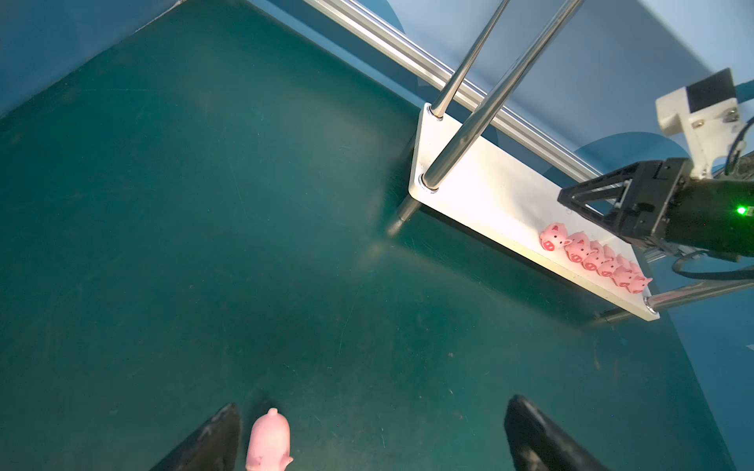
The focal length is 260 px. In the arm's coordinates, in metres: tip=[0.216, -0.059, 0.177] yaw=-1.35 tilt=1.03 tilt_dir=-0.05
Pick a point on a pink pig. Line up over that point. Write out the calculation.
Pink pig: pixel (268, 457)
Where the gripper would land: (287, 414)
Offset right in the image ≈ -0.014 m
Offset up in the image ≈ -0.026 m
Image right, in the arm's axes = (cos(yaw), sin(yaw)) = (cos(-1.35), sin(-1.35)) = (0.219, -0.976)
Image up, in the arm's axes = (-sin(yaw), cos(yaw)) = (0.976, 0.219)
Move = offset right × image right + offset up × image up = -0.014 × (0.219, -0.976) + (-0.026) × (0.976, 0.219) = (-0.028, 0.008) m
New position = tip + move = (0.216, -0.059) + (-0.028, 0.008) = (0.188, -0.051) m
Length of the move = √((-0.028)² + 0.008²) = 0.029 m
Lined up already (within 0.02 m)? 0.029 ≥ 0.02, so no
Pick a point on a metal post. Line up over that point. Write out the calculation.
Metal post: pixel (485, 112)
Where the gripper would land: (287, 414)
Offset right in the image ≈ 0.121 m
Offset up in the image ≈ 0.231 m
Image right, in the arm's axes = (cos(yaw), sin(yaw)) = (cos(-1.35), sin(-1.35)) = (0.219, -0.976)
Image up, in the arm's axes = (-sin(yaw), cos(yaw)) = (0.976, 0.219)
Move = offset right × image right + offset up × image up = 0.121 × (0.219, -0.976) + 0.231 × (0.976, 0.219) = (0.252, -0.068) m
New position = tip + move = (0.216, -0.059) + (0.252, -0.068) = (0.468, -0.127) m
Length of the move = √(0.252² + (-0.068)²) = 0.261 m
Lined up already (within 0.02 m)? 0.261 ≥ 0.02, so no
